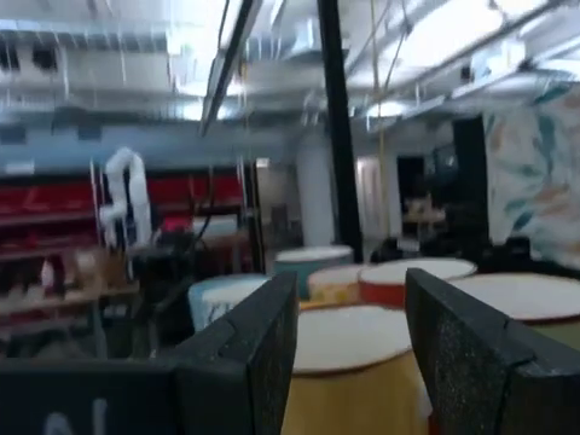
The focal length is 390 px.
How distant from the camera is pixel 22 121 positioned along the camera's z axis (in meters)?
4.18

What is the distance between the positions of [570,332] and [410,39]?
383.2 centimetres

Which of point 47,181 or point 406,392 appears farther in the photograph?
point 47,181

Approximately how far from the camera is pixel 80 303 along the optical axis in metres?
2.36

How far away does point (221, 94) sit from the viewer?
155.06 inches

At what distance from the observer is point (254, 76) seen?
3.94 m

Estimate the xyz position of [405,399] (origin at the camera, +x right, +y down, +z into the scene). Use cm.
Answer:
(4.8, 7.6, 15.9)

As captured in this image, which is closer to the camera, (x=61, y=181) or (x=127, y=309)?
(x=127, y=309)

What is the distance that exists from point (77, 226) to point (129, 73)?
1.56 meters

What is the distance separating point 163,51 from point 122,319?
3.66m

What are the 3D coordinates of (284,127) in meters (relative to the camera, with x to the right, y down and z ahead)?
(-0.052, -1.043, 4.574)

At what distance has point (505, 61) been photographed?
361.3cm

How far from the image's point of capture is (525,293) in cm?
21.5

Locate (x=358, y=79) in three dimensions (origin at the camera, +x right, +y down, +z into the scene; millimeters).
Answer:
(692, -1390, 3896)

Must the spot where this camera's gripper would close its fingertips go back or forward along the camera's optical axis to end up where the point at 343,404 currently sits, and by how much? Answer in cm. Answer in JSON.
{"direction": "forward", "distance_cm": 4.7}

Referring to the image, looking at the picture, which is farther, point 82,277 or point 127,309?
point 82,277

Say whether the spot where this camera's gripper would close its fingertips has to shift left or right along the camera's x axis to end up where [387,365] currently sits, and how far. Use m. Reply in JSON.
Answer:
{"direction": "right", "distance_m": 0.021}

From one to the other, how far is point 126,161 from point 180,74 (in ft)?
5.68

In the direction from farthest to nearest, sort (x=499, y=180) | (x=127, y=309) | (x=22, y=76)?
(x=22, y=76) > (x=499, y=180) > (x=127, y=309)

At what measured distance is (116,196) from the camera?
8.380ft

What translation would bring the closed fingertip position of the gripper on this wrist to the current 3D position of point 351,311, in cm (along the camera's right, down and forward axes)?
(1.7, 3.5, 11.9)

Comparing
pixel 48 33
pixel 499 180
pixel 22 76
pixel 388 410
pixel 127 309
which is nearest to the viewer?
pixel 388 410

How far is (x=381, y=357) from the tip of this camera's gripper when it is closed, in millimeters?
68

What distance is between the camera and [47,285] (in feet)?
8.44

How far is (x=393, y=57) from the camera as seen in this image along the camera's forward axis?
367.4 cm

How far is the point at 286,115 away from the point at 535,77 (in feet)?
8.77

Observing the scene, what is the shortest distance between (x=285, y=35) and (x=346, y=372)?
3.80 meters
